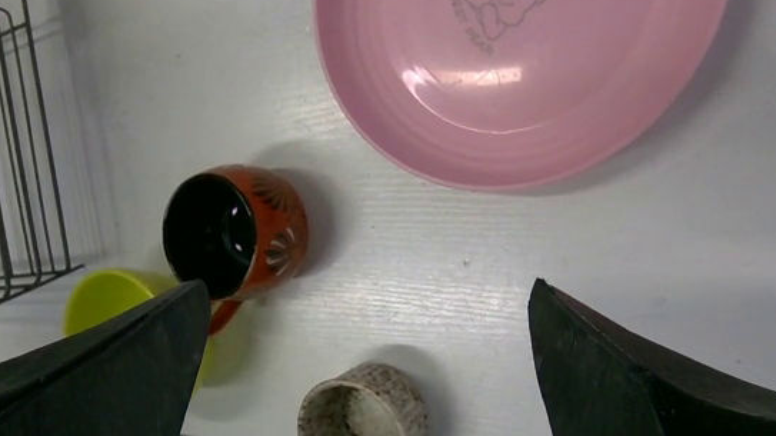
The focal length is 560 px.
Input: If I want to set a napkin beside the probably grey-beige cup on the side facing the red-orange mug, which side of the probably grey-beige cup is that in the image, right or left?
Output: left
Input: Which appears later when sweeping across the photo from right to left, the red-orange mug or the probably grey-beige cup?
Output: the red-orange mug
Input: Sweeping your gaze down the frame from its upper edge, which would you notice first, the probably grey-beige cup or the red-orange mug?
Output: the red-orange mug
